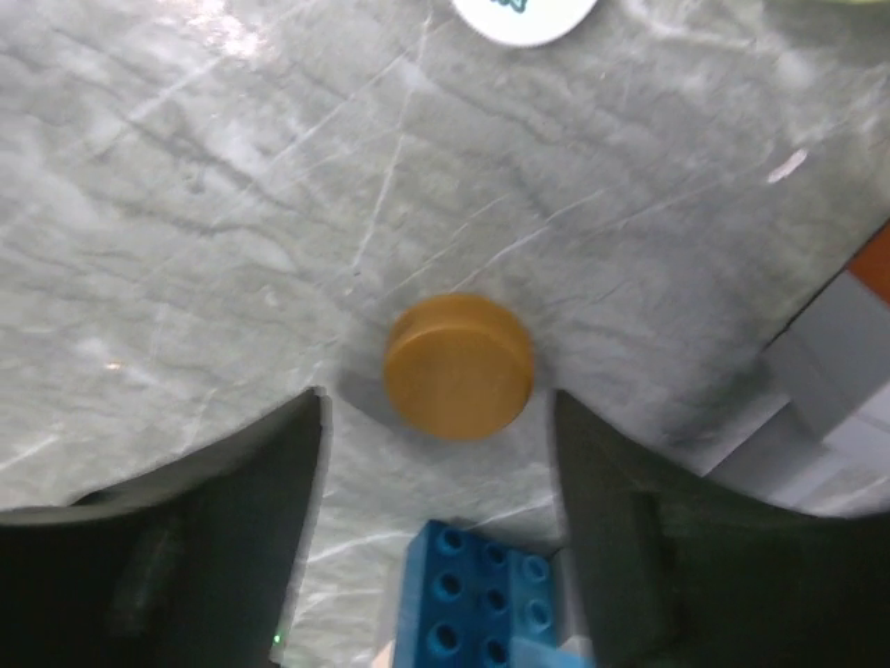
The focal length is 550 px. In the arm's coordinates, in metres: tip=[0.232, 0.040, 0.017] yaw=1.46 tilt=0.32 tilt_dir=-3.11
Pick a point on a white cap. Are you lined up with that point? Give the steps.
White cap: at (533, 24)
Where the gripper would land: (435, 399)
Error right in the image ≈ 0.021 m
Error up in the image ≈ 0.090 m
Image right, in the arm's axes = (cos(yaw), sin(yaw)) = (cos(1.46), sin(1.46)) = (0.111, 0.994)
Image up, in the arm's axes = (-sin(yaw), cos(yaw)) = (-0.994, 0.111)
Move = error right × image right + error up × image up = 0.021 × (0.111, 0.994) + 0.090 × (-0.994, 0.111) = (-0.087, 0.031) m
New position = tip + move = (0.232, 0.040) + (-0.087, 0.031) = (0.145, 0.071) m
Length of the move = √((-0.087)² + 0.031²) = 0.092 m
Lined up (within 0.02 m)? 0.092 ≥ 0.02, so no
